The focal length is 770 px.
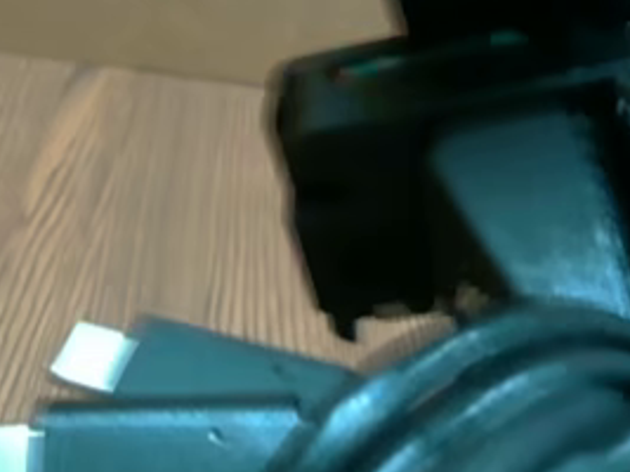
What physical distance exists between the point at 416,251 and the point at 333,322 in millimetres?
25

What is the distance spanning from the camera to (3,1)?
2.534 ft

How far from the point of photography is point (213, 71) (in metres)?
0.844

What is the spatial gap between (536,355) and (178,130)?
72.0 centimetres

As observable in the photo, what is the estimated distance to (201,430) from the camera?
74mm

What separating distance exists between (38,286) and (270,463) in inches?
21.57

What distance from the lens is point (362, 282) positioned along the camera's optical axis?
145 mm

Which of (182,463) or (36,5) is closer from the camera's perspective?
(182,463)

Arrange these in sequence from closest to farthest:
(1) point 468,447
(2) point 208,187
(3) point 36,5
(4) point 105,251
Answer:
(1) point 468,447 → (4) point 105,251 → (2) point 208,187 → (3) point 36,5

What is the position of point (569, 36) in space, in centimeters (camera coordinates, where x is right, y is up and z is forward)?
(3.9, 3.0, 12.6)

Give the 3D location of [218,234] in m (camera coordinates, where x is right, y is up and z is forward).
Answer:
(-0.085, 0.001, 0.666)

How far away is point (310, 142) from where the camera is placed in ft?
0.402

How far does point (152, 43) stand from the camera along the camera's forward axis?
2.674 feet

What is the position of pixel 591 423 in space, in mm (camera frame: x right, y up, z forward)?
(25, -17, 72)

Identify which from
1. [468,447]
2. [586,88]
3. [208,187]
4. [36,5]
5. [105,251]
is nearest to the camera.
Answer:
[468,447]

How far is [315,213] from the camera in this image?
133 mm

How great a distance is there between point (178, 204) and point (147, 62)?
8.76 inches

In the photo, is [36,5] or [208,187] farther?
[36,5]

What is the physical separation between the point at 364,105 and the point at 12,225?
0.559m

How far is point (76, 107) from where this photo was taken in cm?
76.4

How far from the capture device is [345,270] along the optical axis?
14.3cm

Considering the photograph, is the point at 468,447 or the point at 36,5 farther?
the point at 36,5
